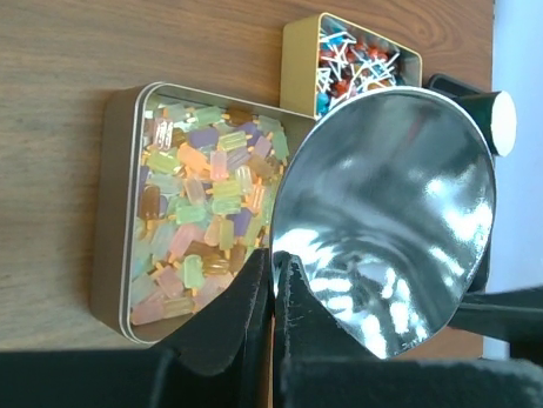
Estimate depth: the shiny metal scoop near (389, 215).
15.9 cm
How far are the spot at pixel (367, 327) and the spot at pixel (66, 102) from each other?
27.4 cm
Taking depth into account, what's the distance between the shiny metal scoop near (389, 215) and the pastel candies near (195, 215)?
26.2 cm
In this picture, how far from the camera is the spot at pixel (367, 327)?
15.9 cm
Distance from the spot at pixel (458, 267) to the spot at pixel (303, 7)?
39.3 cm
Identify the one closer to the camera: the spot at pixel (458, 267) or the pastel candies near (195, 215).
the spot at pixel (458, 267)
